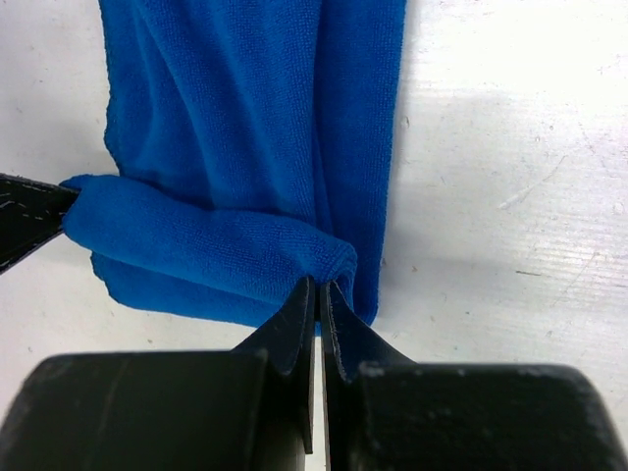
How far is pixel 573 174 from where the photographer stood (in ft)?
0.485

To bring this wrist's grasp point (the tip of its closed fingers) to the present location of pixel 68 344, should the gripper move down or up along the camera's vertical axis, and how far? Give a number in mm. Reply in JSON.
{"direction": "down", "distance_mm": 60}

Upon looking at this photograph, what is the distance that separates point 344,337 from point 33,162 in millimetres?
255

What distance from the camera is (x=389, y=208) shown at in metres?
0.176

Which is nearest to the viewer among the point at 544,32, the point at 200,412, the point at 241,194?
the point at 200,412

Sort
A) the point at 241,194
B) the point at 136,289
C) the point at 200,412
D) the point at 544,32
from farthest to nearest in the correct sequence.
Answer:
the point at 136,289
the point at 241,194
the point at 544,32
the point at 200,412

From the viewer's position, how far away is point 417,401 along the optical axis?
0.031m

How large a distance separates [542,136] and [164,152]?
0.545ft

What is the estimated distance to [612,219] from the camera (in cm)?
14.8

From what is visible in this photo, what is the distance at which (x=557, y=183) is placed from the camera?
0.151 metres

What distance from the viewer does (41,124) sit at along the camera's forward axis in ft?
0.761

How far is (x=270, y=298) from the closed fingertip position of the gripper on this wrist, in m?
0.021

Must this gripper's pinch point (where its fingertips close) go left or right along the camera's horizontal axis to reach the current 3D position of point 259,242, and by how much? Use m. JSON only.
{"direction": "left", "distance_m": 0.024}

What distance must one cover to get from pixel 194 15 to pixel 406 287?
0.149m

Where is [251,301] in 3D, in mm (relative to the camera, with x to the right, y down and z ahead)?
(-32, 27, 175)

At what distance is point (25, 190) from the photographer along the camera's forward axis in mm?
178

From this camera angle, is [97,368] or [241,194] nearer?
[97,368]

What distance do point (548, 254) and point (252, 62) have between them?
144mm

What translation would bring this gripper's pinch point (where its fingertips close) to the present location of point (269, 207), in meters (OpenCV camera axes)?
(-0.022, -0.033, 0.022)

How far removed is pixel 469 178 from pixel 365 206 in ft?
0.147

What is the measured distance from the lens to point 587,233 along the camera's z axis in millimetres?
152

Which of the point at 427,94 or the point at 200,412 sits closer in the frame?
the point at 200,412

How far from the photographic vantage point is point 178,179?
0.621 feet

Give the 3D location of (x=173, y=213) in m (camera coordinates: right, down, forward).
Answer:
(-0.067, -0.013, 0.174)

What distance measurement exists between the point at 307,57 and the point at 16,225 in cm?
15.4

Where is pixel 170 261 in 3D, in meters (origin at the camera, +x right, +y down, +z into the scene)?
(-0.066, 0.009, 0.168)

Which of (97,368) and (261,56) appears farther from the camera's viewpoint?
(261,56)
